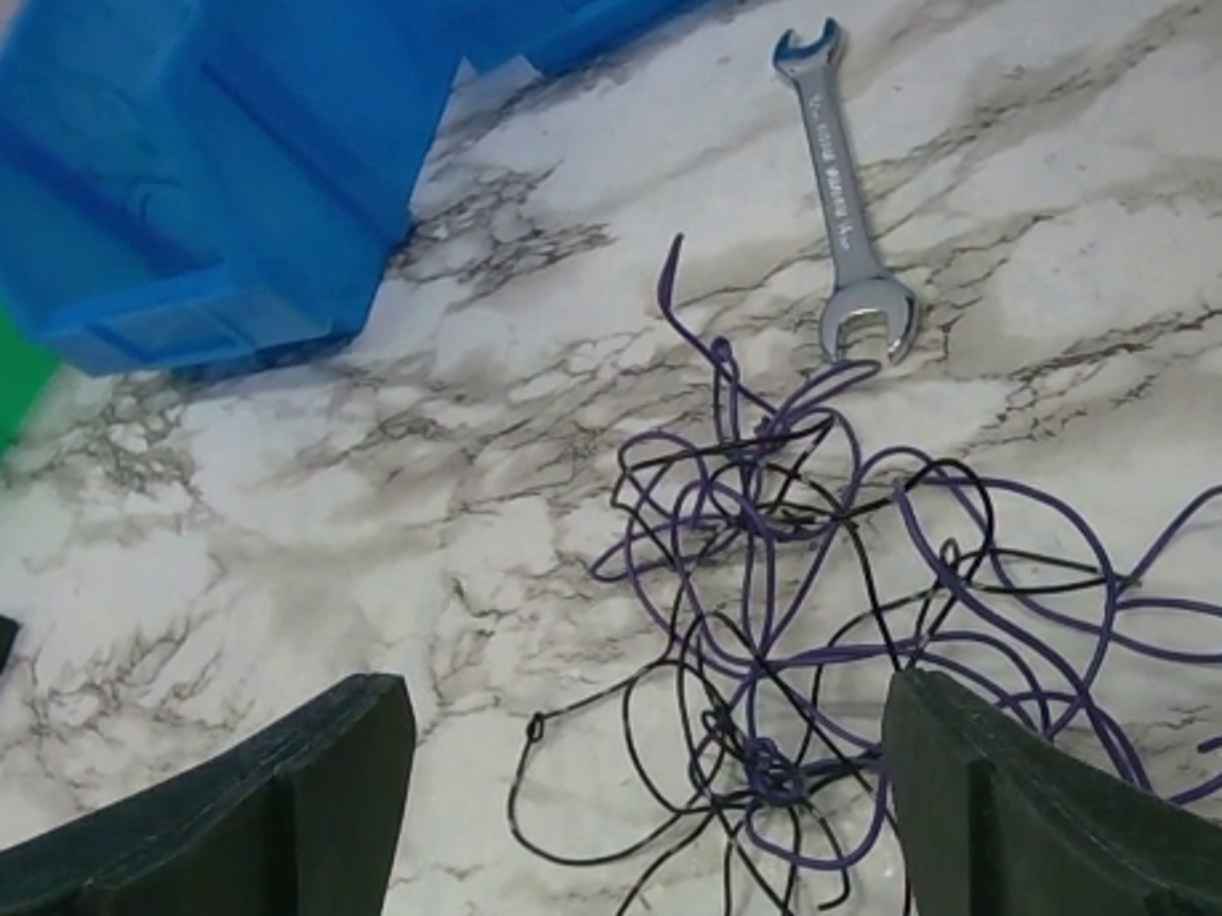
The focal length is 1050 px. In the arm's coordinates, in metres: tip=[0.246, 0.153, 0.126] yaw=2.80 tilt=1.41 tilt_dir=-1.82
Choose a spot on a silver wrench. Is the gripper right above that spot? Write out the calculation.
Silver wrench: at (869, 291)
Going straight down, the gripper lands at: (894, 864)
Gap right in the picture ~ 0.013 m, after correcting for the viewing angle (in raw pixels, the point is left of the landing spot)
Gap up in the picture ~ 0.157 m
Picture right, in the arm's axes = (cos(yaw), sin(yaw)) = (cos(2.80), sin(2.80)) = (-0.942, 0.335)
Picture up, in the arm's axes = (-sin(yaw), cos(yaw)) = (-0.335, -0.942)
Move = gap right * picture right + gap up * picture up = 0.013 * (-0.942, 0.335) + 0.157 * (-0.335, -0.942) = (-0.065, -0.144) m
Target = tip + move = (0.246, 0.153) + (-0.065, -0.144) = (0.181, 0.009) m
Length of the move = sqrt((-0.065)**2 + (-0.144)**2) = 0.158 m
Lined up (within 0.02 m)? 0.158 >= 0.02, so no
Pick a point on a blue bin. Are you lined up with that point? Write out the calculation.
Blue bin: at (270, 49)
Going straight down, the gripper lands at: (894, 864)
Gap right in the picture ~ -0.167 m
Gap up in the picture ~ 0.285 m
Picture right, in the arm's axes = (cos(yaw), sin(yaw)) = (cos(2.80), sin(2.80)) = (-0.942, 0.335)
Picture up, in the arm's axes = (-sin(yaw), cos(yaw)) = (-0.335, -0.942)
Move = gap right * picture right + gap up * picture up = -0.167 * (-0.942, 0.335) + 0.285 * (-0.335, -0.942) = (0.062, -0.324) m
Target = tip + move = (0.246, 0.153) + (0.062, -0.324) = (0.308, -0.171) m
Length of the move = sqrt(0.062**2 + (-0.324)**2) = 0.330 m
Lined up (within 0.02 m)? 0.330 >= 0.02, so no
